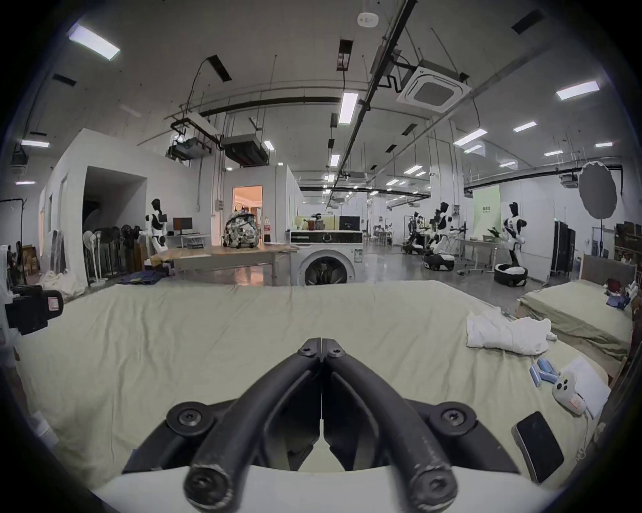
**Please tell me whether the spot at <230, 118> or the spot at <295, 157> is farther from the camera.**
The spot at <295, 157>

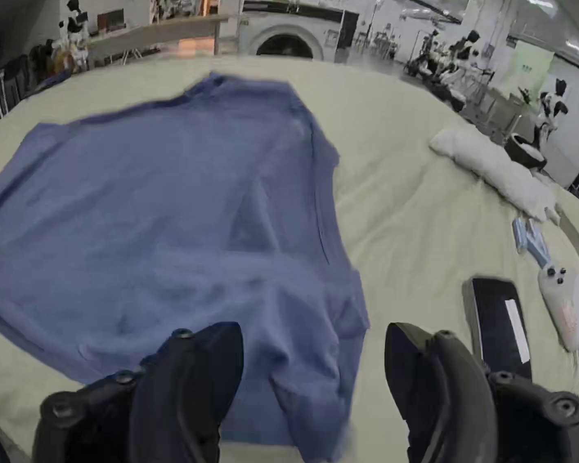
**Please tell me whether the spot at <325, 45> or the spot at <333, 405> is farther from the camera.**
The spot at <325, 45>

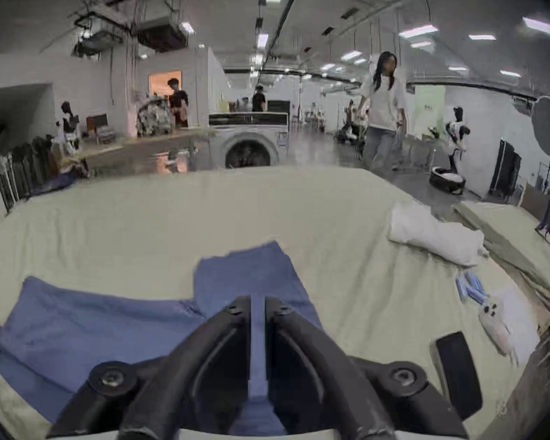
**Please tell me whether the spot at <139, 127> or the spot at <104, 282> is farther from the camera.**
The spot at <139, 127>

